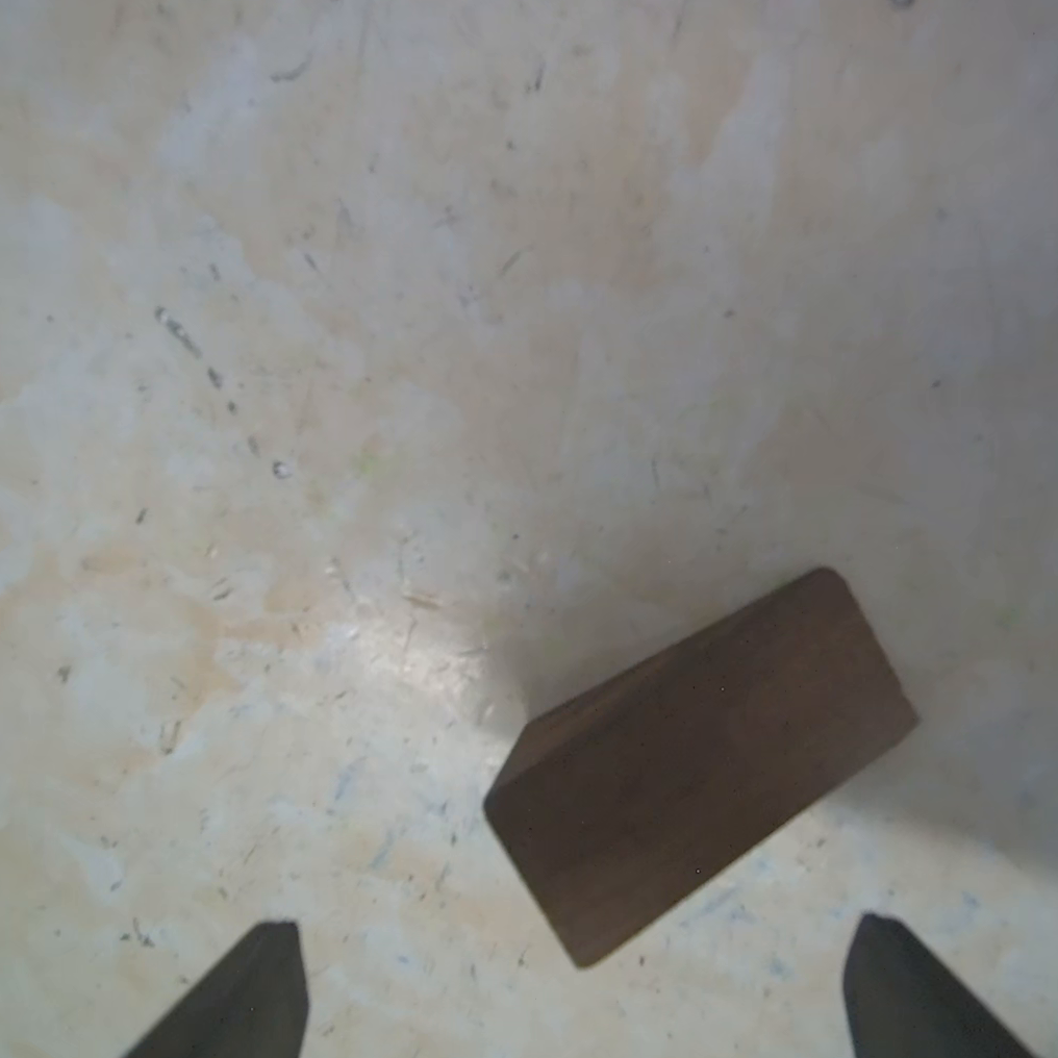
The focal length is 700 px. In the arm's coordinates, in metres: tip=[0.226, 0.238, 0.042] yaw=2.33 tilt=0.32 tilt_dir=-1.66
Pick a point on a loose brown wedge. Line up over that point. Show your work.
Loose brown wedge: at (700, 760)
Spot straight below the gripper: (589, 924)
Gap right in the picture ≈ 0.014 m
Gap up in the picture ≈ 0.020 m
Picture right, in the arm's axes = (cos(yaw), sin(yaw)) = (cos(2.33), sin(2.33)) = (-0.688, 0.725)
Picture up, in the arm's axes = (-sin(yaw), cos(yaw)) = (-0.725, -0.688)
Move = gap right × picture right + gap up × picture up = 0.014 × (-0.688, 0.725) + 0.020 × (-0.725, -0.688) = (-0.024, -0.004) m
New position = tip + move = (0.226, 0.238) + (-0.024, -0.004) = (0.202, 0.234) m
Distance to move = √((-0.024)² + (-0.004)²) = 0.024 m
Lined up before moving (within 0.02 m)? 0.024 ≥ 0.02, so no
